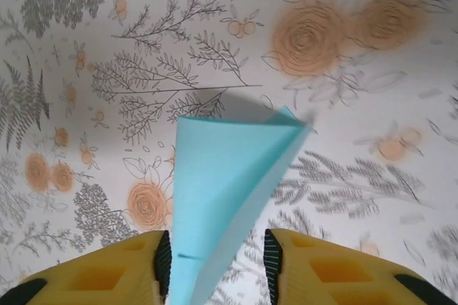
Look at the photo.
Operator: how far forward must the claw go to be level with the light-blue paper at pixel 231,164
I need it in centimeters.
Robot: 9.3cm
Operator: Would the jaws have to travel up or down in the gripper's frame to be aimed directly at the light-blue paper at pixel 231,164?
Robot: down
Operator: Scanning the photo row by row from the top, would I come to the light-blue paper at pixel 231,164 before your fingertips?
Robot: yes
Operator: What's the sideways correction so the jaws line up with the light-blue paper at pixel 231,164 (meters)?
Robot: right: 0.010m
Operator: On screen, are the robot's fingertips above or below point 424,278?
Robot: above
